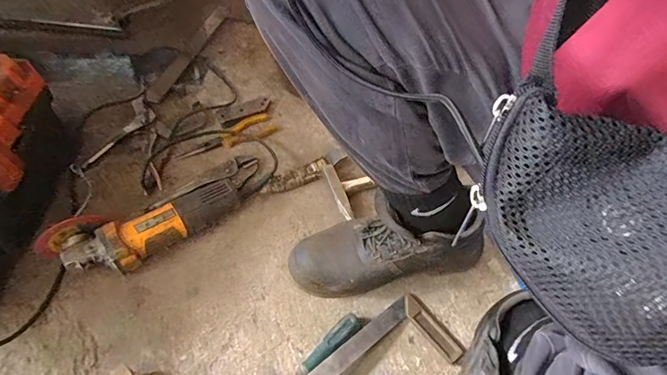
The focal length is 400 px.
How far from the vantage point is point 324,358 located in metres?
0.540

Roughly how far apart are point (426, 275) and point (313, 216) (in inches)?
8.40

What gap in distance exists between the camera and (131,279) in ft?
2.005

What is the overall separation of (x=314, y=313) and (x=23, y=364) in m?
0.402

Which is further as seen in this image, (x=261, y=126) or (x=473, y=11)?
(x=261, y=126)

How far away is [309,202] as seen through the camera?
71.4cm

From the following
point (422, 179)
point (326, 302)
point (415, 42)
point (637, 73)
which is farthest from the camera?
point (326, 302)

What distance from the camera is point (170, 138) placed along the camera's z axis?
78.2 cm

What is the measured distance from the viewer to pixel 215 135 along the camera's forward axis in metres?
0.773

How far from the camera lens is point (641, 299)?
152 millimetres

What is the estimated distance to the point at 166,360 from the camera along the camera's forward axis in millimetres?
550

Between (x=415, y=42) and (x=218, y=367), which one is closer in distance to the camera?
(x=415, y=42)

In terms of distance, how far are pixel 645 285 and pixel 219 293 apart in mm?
554

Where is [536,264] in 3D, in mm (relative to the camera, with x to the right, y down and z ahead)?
(89, 34, 173)

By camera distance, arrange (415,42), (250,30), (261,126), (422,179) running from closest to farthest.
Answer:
(415,42), (422,179), (261,126), (250,30)

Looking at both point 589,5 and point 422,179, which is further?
point 422,179

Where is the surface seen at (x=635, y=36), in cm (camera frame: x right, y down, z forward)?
(15.3, -7.6, 20.1)

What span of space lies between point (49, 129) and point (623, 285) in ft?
3.002

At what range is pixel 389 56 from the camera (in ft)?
0.998

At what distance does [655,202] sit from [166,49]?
1037 mm

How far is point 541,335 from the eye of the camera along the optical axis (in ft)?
1.178

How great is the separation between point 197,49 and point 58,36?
0.321 metres

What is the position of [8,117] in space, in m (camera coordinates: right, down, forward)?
(-0.462, -0.099, 0.564)
